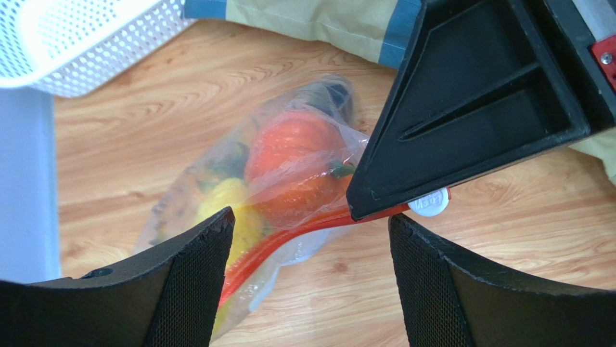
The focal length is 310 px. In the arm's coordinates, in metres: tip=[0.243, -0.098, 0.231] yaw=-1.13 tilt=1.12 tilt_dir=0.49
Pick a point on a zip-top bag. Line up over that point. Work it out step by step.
Zip-top bag: pixel (181, 202)
Going straight down, the gripper lands at: (331, 237)
Error right in the picture ≈ -0.183 m
Error up in the picture ≈ 0.041 m
Picture right, in the arm's axes = (cos(yaw), sin(yaw)) = (cos(-1.13), sin(-1.13)) = (0.427, -0.904)
Picture up, in the arm's axes = (-sin(yaw), cos(yaw)) = (0.904, 0.427)
Move = error right · picture right + error up · picture up = -0.183 · (0.427, -0.904) + 0.041 · (0.904, 0.427) = (-0.041, 0.183) m
Goal = tip + move = (0.243, -0.098) + (-0.041, 0.183) = (0.202, 0.085) m
Distance to move = √((-0.041)² + 0.183²) = 0.188 m
Lined up before moving (within 0.02 m)? 0.188 ≥ 0.02, so no
